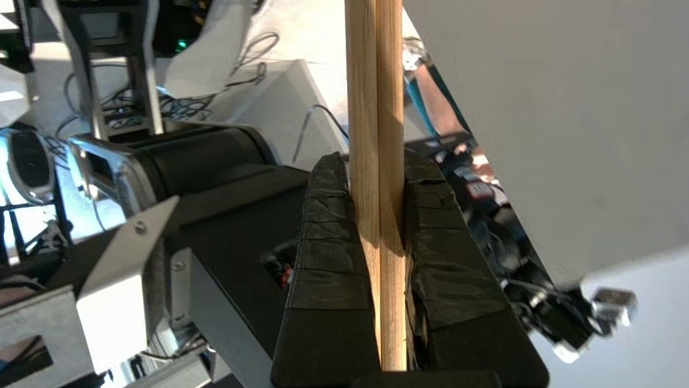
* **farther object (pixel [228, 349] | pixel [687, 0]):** Pixel [228, 349].
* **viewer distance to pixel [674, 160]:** 5.4 in.
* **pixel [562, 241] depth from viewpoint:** 6.4 in.
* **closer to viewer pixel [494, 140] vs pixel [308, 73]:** Pixel [494, 140].
